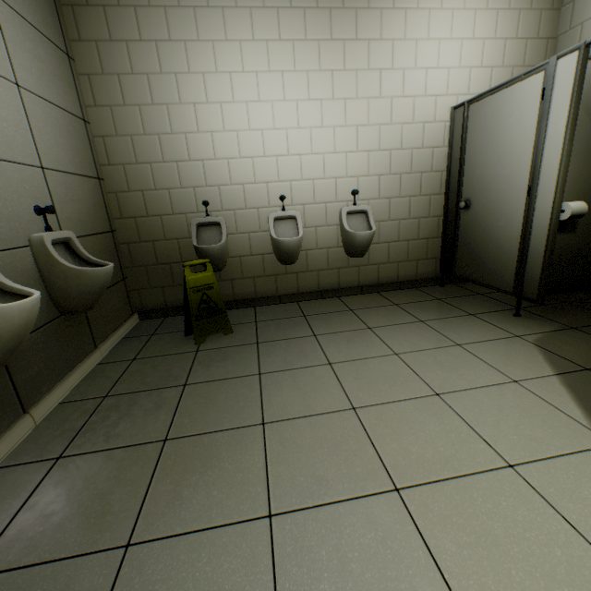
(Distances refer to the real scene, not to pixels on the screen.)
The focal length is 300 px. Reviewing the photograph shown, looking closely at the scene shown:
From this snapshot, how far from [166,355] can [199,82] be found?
253 centimetres

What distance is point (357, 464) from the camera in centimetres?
128

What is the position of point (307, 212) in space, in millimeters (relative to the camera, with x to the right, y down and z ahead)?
(138, -914, 3270)

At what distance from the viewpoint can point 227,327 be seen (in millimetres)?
2738

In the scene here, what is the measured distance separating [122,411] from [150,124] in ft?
8.45

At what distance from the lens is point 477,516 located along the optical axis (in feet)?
3.43

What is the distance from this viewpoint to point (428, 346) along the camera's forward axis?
2.24 m

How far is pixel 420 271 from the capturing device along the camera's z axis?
12.1ft

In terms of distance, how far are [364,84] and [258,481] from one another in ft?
11.5

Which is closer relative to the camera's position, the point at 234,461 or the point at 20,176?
the point at 234,461

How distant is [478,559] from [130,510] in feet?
4.08

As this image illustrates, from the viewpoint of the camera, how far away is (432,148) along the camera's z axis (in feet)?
10.8

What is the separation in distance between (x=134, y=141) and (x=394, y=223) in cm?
285

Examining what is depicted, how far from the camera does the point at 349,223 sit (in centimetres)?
334

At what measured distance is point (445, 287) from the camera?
3.64 metres

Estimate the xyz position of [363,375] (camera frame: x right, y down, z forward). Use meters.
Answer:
(0.45, 0.52, 1.94)

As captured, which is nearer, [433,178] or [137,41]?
[137,41]

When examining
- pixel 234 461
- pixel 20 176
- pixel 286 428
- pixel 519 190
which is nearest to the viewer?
pixel 234 461

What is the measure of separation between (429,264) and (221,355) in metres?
2.75

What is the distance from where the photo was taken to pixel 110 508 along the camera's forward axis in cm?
117

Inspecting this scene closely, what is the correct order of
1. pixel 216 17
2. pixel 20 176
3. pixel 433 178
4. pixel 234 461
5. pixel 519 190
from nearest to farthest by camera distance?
pixel 234 461 < pixel 20 176 < pixel 519 190 < pixel 216 17 < pixel 433 178

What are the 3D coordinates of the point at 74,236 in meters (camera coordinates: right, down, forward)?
(-1.60, -0.42, 2.13)

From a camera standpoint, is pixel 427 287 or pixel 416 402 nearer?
pixel 416 402
